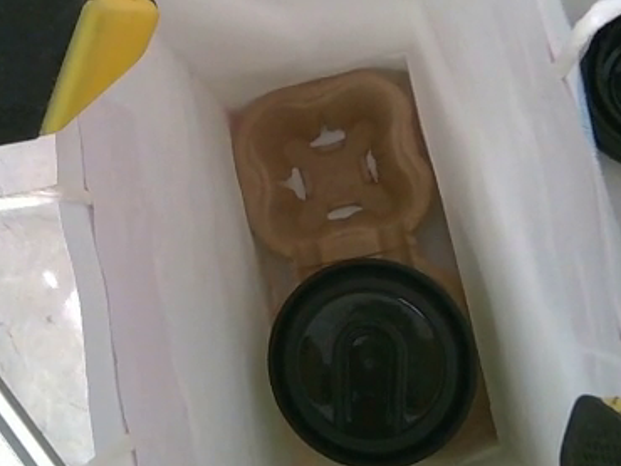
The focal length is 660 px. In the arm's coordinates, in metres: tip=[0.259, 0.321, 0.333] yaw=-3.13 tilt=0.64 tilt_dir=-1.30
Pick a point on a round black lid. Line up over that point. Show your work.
Round black lid: at (370, 351)
Spot straight below the gripper: (325, 336)
Offset right in the image ≈ 0.019 m
Offset up in the image ≈ -0.006 m
Image right, in the arm's axes = (cos(yaw), sin(yaw)) = (cos(-3.13), sin(-3.13)) = (-1.000, -0.012)
Image up, in the arm's axes = (-sin(yaw), cos(yaw)) = (0.012, -1.000)
Move = offset right × image right + offset up × image up = 0.019 × (-1.000, -0.012) + (-0.006) × (0.012, -1.000) = (-0.019, 0.006) m
Goal = tip + move = (0.259, 0.321) + (-0.019, 0.006) = (0.240, 0.327) m
Length of the move = √((-0.019)² + 0.006²) = 0.01992 m
Lined up already (within 0.02 m)? 0.01992 < 0.02, so yes
